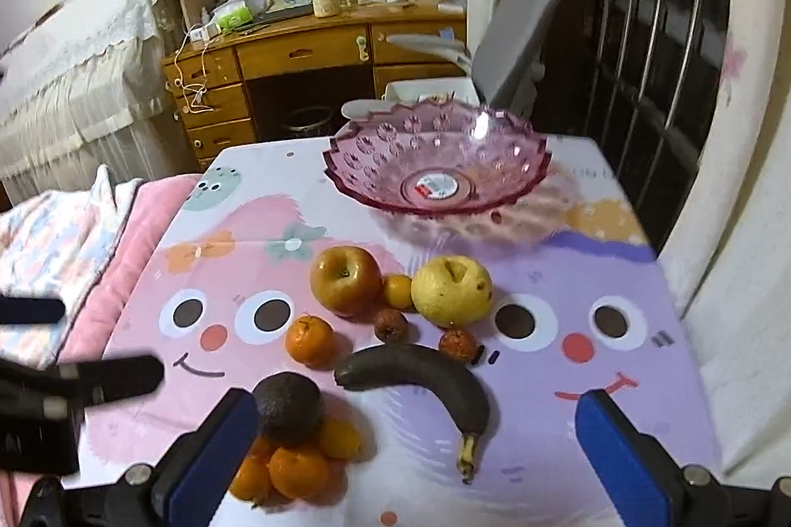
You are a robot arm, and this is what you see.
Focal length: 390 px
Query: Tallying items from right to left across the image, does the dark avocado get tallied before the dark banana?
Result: No
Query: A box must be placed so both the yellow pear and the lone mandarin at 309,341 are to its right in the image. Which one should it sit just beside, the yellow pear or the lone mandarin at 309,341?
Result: The lone mandarin
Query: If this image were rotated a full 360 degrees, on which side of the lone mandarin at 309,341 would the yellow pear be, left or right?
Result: Right
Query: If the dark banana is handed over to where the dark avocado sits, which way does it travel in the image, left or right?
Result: Left
